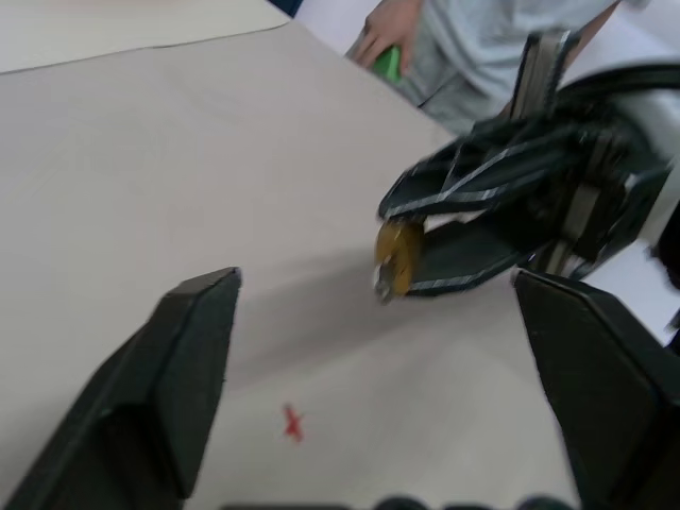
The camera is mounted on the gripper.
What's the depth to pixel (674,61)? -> Close to 14.5 cm.
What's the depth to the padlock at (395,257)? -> Close to 12.3 cm.
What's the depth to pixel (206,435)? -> Close to 7.6 cm.
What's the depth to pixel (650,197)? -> Close to 13.0 cm.
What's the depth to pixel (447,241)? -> Close to 14.5 cm.
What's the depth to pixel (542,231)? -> Close to 14.9 cm.
